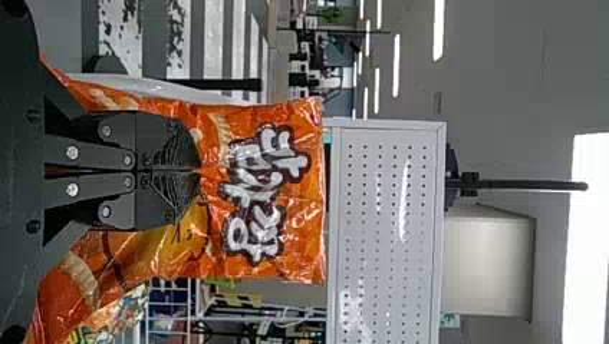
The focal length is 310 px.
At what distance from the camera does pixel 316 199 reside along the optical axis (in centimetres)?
26.2

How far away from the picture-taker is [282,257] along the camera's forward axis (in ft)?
0.86

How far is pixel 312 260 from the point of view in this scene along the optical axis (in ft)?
0.89

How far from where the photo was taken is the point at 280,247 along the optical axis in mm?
261

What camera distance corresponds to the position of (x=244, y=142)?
0.24m

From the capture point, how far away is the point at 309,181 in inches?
10.20
